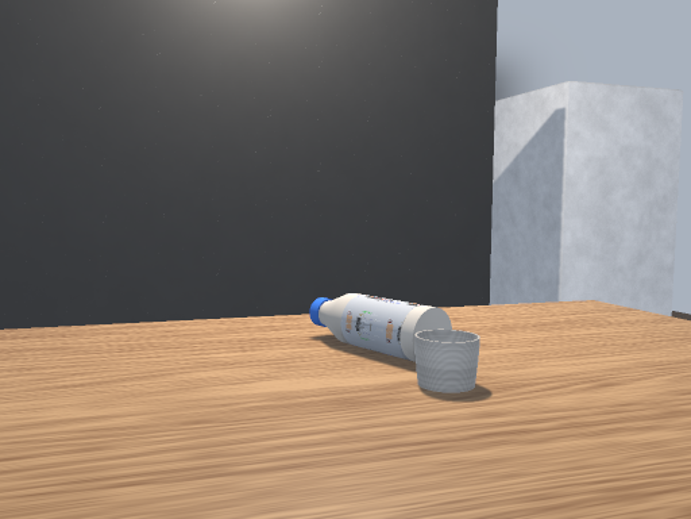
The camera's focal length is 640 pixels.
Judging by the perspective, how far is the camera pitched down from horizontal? approximately 5°
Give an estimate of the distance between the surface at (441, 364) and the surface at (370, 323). approximately 4.7 inches
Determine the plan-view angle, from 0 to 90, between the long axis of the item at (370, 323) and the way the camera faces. approximately 40°
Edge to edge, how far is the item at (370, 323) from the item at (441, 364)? approximately 1.0 inches
